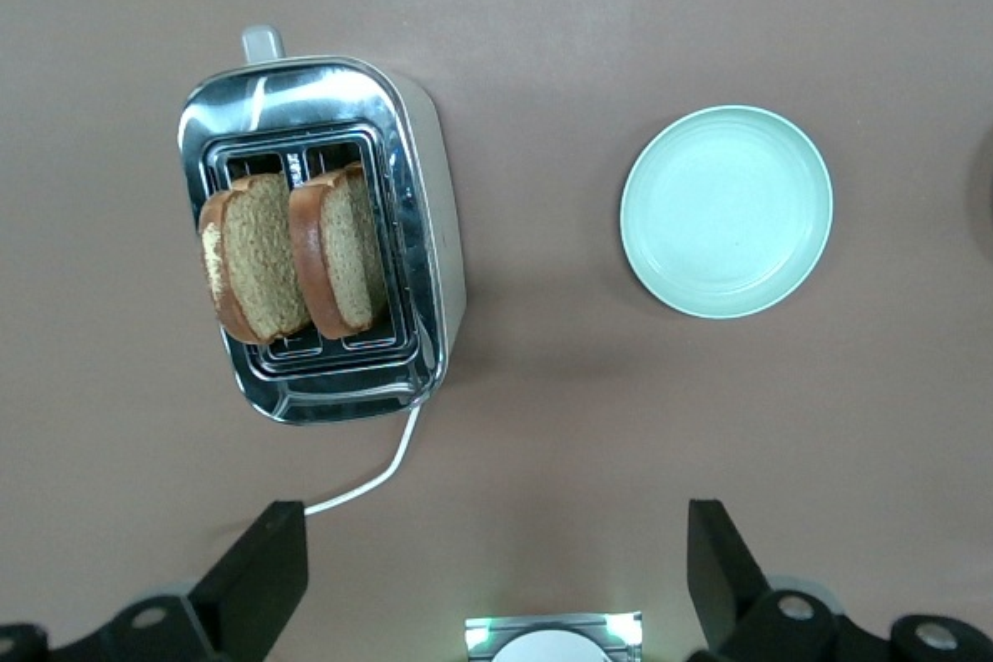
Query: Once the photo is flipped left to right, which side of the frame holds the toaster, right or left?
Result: right
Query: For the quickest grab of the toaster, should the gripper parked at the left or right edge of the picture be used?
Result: left
